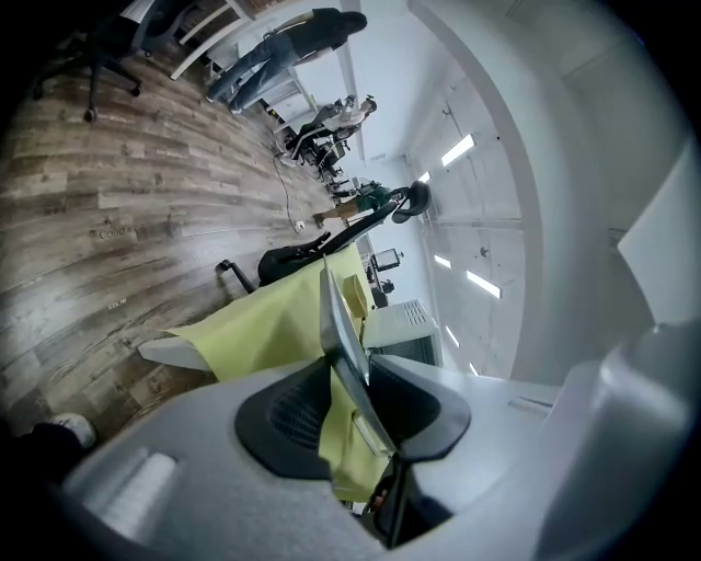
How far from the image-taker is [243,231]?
1152mm

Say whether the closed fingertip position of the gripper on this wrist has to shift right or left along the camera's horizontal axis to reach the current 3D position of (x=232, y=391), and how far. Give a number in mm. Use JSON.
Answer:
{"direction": "left", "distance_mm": 61}

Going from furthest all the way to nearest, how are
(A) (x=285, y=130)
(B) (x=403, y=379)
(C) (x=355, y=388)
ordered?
(A) (x=285, y=130), (C) (x=355, y=388), (B) (x=403, y=379)

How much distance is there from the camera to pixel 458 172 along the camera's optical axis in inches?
116.06

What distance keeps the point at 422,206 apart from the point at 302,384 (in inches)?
25.97

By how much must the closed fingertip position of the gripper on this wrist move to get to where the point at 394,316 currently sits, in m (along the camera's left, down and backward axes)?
(-0.174, 0.093, -0.515)

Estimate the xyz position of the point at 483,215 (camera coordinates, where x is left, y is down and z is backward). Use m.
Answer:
(-2.804, -1.317, -2.753)

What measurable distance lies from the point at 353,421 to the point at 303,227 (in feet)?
7.590

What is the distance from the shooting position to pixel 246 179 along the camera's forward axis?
1.298m

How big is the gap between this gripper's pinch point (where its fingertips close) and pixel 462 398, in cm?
7.1

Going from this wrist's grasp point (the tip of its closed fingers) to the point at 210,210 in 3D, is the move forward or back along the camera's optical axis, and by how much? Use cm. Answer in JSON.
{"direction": "forward", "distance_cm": 76.3}

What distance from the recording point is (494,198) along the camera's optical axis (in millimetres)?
2262

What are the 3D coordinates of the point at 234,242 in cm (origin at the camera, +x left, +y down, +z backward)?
(81.3, -25.9, -104.3)

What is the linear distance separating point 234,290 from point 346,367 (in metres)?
1.118

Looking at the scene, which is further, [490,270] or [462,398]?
[490,270]

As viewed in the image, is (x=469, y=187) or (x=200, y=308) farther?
(x=469, y=187)

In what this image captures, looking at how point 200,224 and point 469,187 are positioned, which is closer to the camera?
point 200,224

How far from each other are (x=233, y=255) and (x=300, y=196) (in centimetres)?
184.2

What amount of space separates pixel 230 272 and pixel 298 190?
2034 millimetres

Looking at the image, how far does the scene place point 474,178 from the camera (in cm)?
254.1

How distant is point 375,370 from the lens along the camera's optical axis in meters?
0.092

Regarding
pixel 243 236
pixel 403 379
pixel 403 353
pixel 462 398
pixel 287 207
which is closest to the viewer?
pixel 462 398

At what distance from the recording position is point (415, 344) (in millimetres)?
537

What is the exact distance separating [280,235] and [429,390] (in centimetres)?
184.3

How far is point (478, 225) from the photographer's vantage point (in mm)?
3050

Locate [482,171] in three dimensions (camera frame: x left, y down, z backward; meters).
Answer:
(-2.488, -1.992, -2.249)

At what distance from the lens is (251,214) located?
4.208 ft
